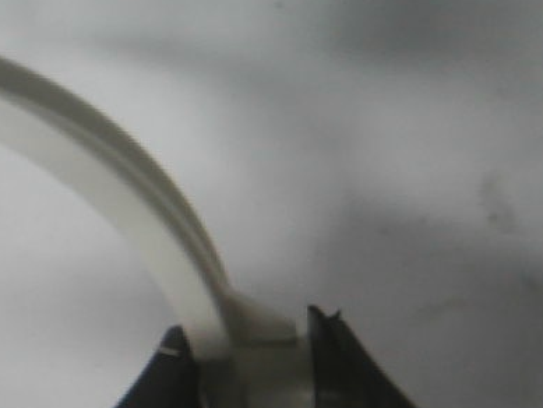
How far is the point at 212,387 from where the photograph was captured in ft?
0.347

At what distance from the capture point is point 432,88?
173 millimetres

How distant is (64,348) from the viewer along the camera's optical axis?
192 millimetres

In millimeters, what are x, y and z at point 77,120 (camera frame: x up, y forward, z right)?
(12, 95, -27)

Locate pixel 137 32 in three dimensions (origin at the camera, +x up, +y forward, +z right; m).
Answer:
(0.044, 0.175, -0.035)

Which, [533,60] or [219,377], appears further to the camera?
[533,60]

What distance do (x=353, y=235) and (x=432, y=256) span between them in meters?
0.021

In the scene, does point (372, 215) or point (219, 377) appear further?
point (372, 215)

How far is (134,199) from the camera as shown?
0.097 m

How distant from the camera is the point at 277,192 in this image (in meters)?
0.180

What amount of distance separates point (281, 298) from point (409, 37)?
0.075m

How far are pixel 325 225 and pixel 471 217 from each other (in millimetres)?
37

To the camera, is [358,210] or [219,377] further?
[358,210]

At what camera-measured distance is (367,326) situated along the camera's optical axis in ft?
0.609

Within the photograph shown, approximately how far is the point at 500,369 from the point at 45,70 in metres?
0.143

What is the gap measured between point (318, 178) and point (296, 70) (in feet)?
0.093

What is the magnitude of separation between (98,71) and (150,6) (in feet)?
0.071

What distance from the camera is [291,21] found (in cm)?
17.2

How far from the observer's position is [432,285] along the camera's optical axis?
18.3 cm

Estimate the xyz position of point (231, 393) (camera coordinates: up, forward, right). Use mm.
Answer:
(-29, 106, -6)

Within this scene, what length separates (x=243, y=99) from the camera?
0.177 meters
